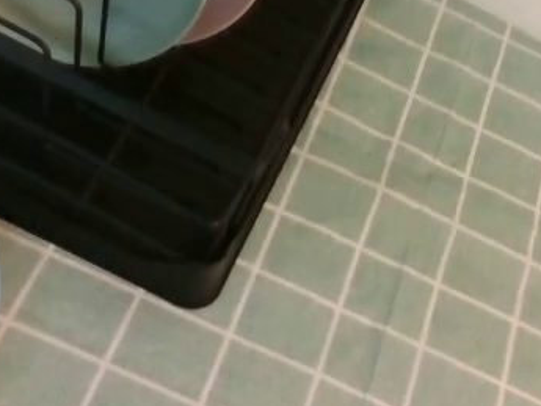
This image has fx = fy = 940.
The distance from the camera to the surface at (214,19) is 0.450 meters.
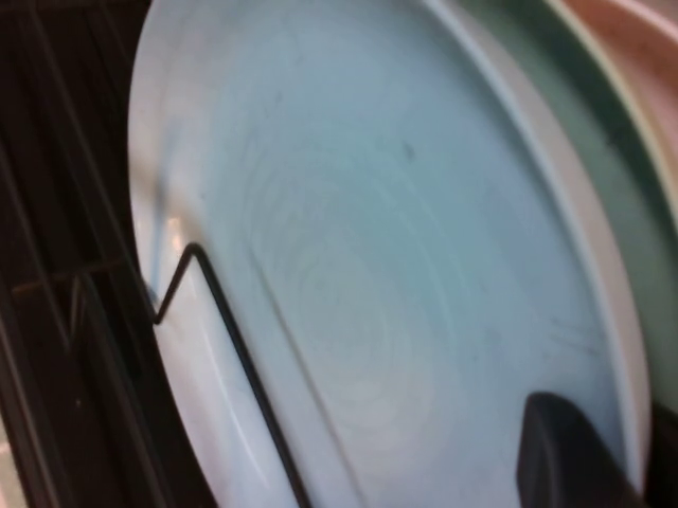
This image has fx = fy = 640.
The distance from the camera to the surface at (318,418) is 0.194 meters.
